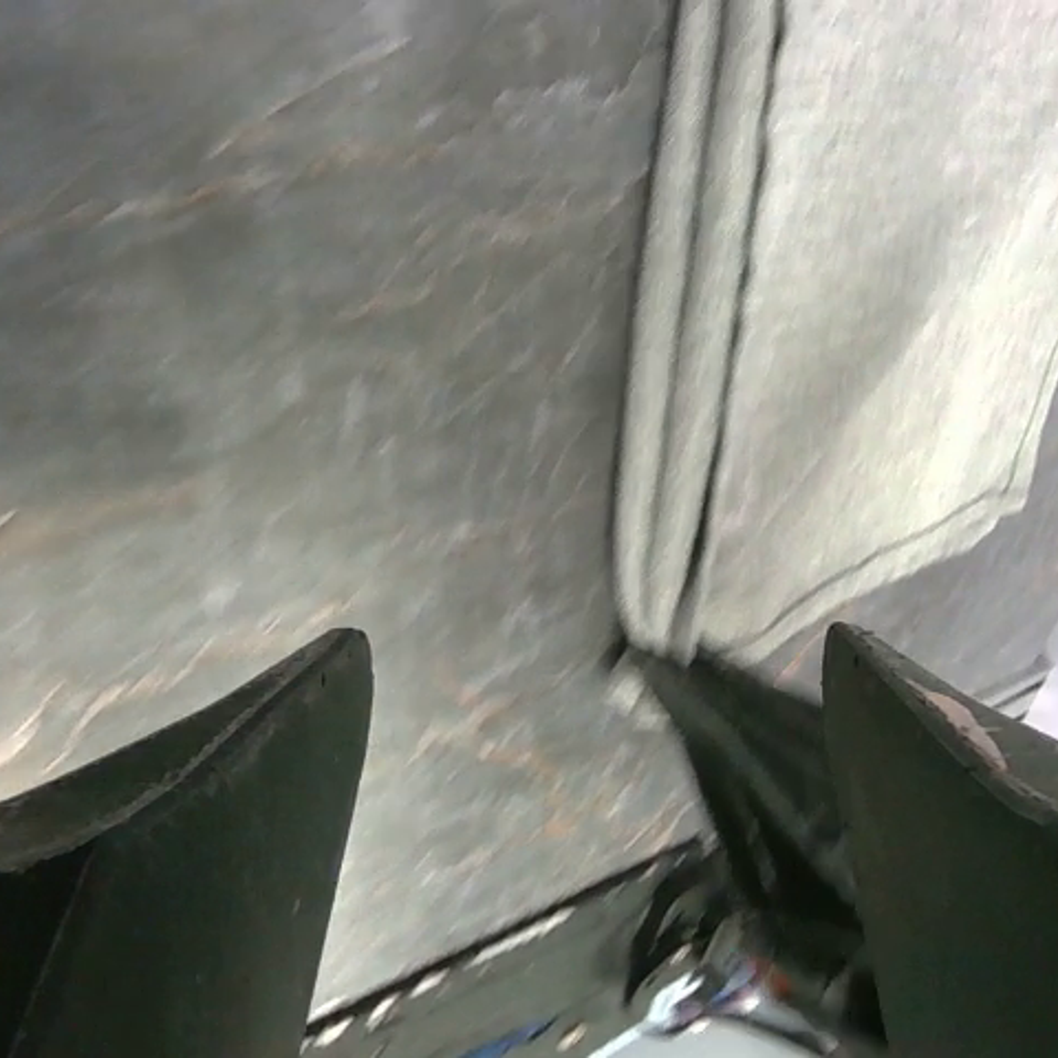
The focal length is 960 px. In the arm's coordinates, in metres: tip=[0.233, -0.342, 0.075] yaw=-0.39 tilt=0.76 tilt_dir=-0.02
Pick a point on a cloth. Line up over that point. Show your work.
Cloth: pixel (909, 137)
Going straight down, the gripper lands at: (370, 479)
Gap right in the image ≈ 0.168 m
Gap up in the image ≈ 0.039 m
Image right, in the arm's axes = (cos(yaw), sin(yaw)) = (cos(-0.39), sin(-0.39)) = (0.925, -0.380)
Image up, in the arm's axes = (-sin(yaw), cos(yaw)) = (0.380, 0.925)
Move = gap right · image right + gap up · image up = 0.168 · (0.925, -0.380) + 0.039 · (0.380, 0.925) = (0.170, -0.028) m
New position = tip + move = (0.233, -0.342) + (0.170, -0.028) = (0.403, -0.370) m
Distance to move = √(0.170² + (-0.028)²) = 0.172 m
Already lined up (within 0.02 m)? 0.172 ≥ 0.02, so no
